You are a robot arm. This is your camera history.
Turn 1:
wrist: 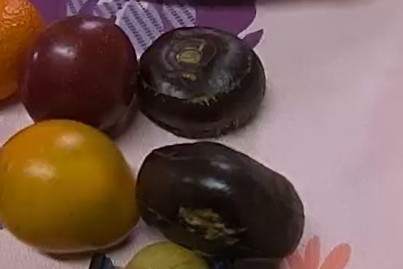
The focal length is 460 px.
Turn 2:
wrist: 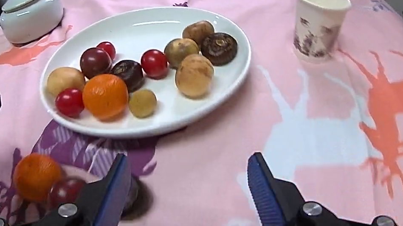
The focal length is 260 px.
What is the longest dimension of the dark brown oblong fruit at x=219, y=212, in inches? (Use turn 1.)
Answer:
About 1.8 inches.
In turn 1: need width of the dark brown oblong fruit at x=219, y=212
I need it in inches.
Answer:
About 1.0 inches.
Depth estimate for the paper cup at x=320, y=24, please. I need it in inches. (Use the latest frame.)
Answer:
About 10.4 inches.
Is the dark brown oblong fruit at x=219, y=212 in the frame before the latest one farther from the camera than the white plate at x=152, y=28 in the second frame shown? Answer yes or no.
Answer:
No.
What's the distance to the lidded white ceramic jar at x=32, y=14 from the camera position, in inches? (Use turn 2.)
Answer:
About 15.8 inches.
